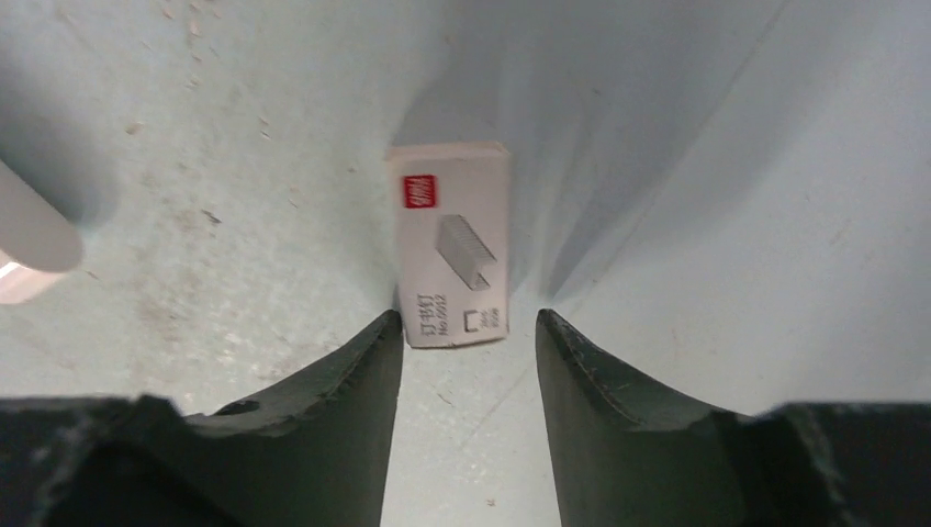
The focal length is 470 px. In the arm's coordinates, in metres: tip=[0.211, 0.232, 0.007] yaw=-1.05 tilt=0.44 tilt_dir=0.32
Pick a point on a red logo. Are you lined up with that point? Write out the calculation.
Red logo: pixel (418, 183)
Where the gripper would land: (467, 320)
Error right in the picture ≈ -0.013 m
Error up in the picture ≈ 0.048 m
Picture right, in the arm's axes = (cos(yaw), sin(yaw)) = (cos(-1.05), sin(-1.05)) = (0.498, -0.867)
Picture up, in the arm's axes = (-sin(yaw), cos(yaw)) = (0.867, 0.498)
Move = error right * picture right + error up * picture up = -0.013 * (0.498, -0.867) + 0.048 * (0.867, 0.498) = (0.035, 0.035) m
New position = tip + move = (0.211, 0.232) + (0.035, 0.035) = (0.246, 0.267) m
Distance to move = sqrt(0.035^2 + 0.035^2) = 0.049 m
Lined up (within 0.02 m)? 0.049 >= 0.02, so no
